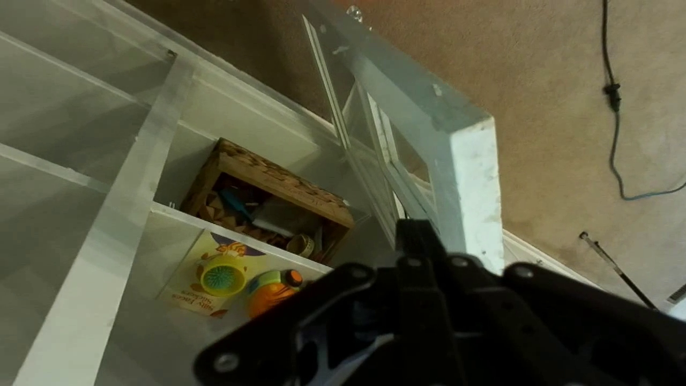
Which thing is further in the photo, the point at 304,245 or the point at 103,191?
the point at 304,245

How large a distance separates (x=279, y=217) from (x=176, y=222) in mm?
329

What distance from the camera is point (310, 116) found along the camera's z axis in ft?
3.658

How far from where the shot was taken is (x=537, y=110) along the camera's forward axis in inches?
51.23

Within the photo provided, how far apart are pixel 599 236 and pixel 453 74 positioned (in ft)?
3.594

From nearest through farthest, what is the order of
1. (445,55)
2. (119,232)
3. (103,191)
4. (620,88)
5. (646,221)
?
(119,232) < (103,191) < (445,55) < (620,88) < (646,221)

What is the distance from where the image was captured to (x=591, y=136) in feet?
4.617

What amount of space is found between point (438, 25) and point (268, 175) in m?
0.694

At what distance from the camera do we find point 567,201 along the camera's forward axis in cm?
155.5

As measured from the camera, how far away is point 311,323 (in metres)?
0.099

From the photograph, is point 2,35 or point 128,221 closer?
point 128,221

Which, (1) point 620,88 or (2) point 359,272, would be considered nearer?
(2) point 359,272

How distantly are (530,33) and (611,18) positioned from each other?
26.4cm

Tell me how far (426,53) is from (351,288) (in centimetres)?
112.1

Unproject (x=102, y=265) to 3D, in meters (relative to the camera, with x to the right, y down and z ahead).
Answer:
(-0.213, 0.061, 0.344)

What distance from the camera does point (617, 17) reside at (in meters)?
1.186

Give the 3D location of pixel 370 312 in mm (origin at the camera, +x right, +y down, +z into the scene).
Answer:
(7, 36, 122)

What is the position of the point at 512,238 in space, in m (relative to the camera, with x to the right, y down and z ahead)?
(0.646, 0.165, 1.528)

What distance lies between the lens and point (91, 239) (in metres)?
0.360

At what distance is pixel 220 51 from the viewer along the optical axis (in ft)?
3.316

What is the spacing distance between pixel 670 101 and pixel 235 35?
1479mm

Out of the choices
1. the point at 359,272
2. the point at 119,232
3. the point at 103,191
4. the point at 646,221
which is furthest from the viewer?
the point at 646,221

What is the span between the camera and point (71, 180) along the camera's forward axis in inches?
17.65
